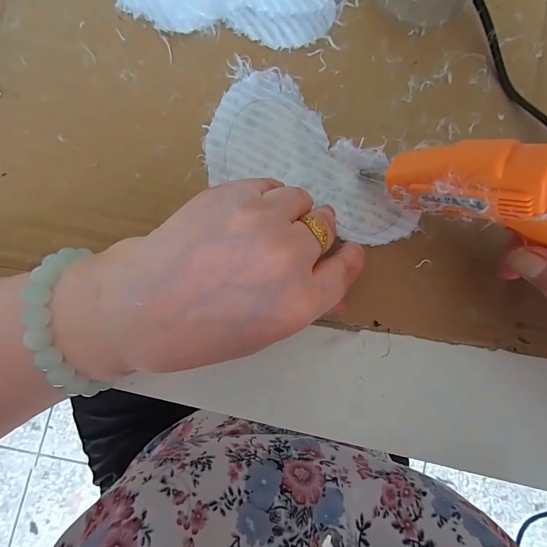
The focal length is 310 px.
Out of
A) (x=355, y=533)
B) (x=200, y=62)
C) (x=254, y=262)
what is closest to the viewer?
(x=254, y=262)

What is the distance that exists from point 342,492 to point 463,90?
0.901 ft

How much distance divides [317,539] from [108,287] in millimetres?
175

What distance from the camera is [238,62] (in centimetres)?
19.5

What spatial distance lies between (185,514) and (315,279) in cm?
13.4

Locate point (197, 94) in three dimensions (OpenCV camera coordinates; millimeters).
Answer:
(-48, -112, 196)

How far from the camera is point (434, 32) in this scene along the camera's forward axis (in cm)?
21.5

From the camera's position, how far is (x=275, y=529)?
167mm

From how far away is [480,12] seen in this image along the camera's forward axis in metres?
0.208

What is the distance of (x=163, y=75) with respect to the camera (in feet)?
0.636

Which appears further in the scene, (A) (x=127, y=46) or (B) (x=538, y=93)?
(B) (x=538, y=93)

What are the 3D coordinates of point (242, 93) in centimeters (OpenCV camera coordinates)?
(-1.9, -11.1, 19.3)

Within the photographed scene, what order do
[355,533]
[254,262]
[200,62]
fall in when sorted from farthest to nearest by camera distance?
[200,62], [355,533], [254,262]

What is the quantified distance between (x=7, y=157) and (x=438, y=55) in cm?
28.4

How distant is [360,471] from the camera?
20.2 cm

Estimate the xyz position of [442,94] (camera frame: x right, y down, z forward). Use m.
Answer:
(0.116, -0.123, 0.214)

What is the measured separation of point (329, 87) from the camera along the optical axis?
0.676 feet

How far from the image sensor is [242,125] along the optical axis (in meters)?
0.195

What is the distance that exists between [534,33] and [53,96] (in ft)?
1.084

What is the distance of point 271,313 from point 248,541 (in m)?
0.128

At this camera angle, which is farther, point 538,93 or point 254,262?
point 538,93

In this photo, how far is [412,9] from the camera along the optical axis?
0.214m
